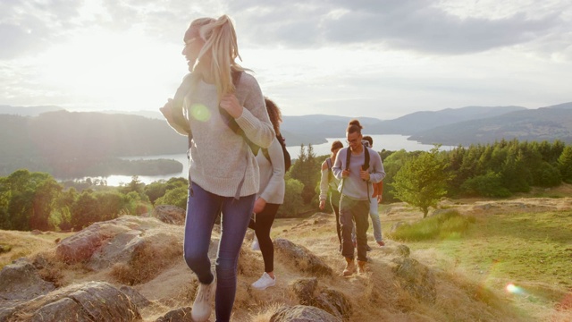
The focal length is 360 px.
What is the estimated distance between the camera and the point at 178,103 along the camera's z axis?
3227 mm

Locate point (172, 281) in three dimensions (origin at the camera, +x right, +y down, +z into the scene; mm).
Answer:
(-1896, 2016, 6066)

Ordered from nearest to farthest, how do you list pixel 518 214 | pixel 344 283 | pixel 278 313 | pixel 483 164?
pixel 278 313
pixel 344 283
pixel 518 214
pixel 483 164

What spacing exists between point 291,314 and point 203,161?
1.81 meters

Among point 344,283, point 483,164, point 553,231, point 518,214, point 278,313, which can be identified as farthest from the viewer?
point 483,164

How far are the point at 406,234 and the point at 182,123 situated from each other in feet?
54.5

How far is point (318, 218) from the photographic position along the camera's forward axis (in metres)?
31.4

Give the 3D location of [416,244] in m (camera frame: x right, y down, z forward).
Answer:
(5.78, 3.72, 16.09)

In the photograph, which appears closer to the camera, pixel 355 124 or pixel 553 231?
pixel 355 124

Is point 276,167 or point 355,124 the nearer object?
point 276,167

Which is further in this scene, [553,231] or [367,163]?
[553,231]

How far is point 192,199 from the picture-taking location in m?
3.12

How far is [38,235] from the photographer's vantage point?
31422mm

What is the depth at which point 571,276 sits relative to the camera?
35.5 feet

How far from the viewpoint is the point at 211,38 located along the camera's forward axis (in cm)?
275

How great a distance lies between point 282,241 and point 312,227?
60.7ft

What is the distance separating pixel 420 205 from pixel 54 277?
24.6 meters

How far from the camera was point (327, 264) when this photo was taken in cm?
831

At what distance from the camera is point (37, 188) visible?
176ft

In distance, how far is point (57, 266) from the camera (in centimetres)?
703

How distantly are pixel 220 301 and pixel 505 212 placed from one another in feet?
83.1

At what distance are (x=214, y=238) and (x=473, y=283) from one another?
6.24 m

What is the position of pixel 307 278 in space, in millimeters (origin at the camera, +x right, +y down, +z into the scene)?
(335, 1876, 5773)
